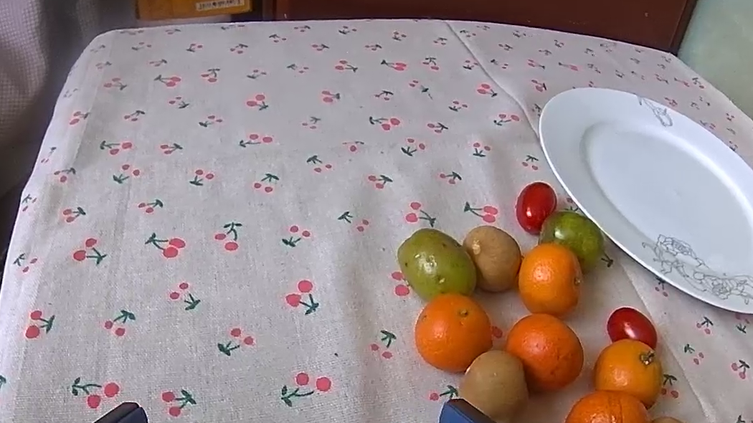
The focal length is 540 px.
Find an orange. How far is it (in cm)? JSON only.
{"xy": [453, 329], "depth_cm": 18.7}
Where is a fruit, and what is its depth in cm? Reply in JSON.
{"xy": [433, 264], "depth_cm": 20.9}
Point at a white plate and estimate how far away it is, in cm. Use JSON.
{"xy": [656, 180], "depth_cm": 28.3}
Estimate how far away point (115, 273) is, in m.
0.22
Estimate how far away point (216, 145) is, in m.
0.28
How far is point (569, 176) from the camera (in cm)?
26.3
